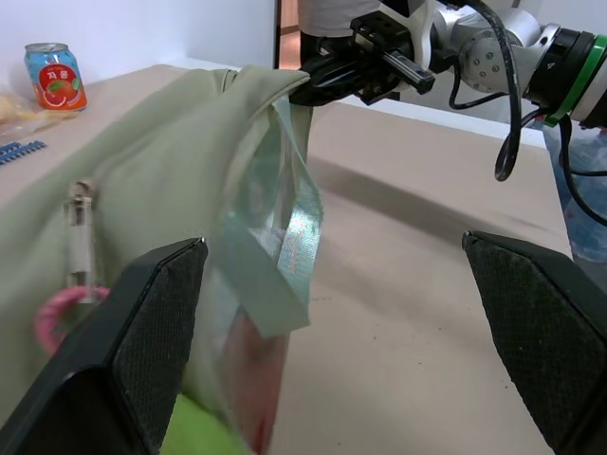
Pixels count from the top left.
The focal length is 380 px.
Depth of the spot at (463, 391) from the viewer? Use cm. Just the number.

22.8

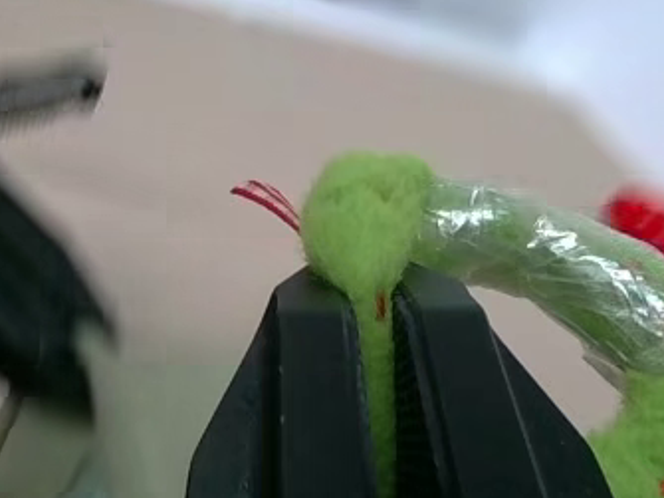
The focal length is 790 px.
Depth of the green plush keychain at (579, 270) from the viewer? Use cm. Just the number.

10.7

